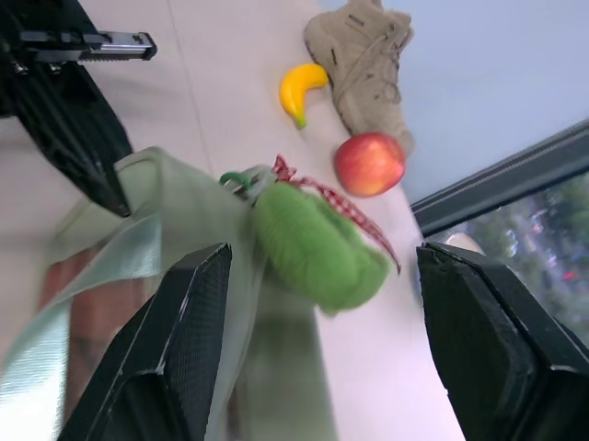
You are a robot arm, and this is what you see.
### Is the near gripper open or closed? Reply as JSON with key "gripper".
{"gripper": "open"}

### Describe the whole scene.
Black gripper fingers frame a pale green bag and a fuzzy green item with a red and white patterned strap on a light surface. Beyond them are a yellow banana, a red and yellow apple and a beige shoe, and part of another black robotic gripper shows at the upper left. A dark-framed pane with a blurry view of greenery is at the right.

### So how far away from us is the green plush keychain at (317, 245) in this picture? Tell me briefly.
Around 13.0cm.

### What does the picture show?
A black gripper's view of a pale green bag with a fuzzy green item on it, on a light tabletop with a banana, an apple and a beige shoe.

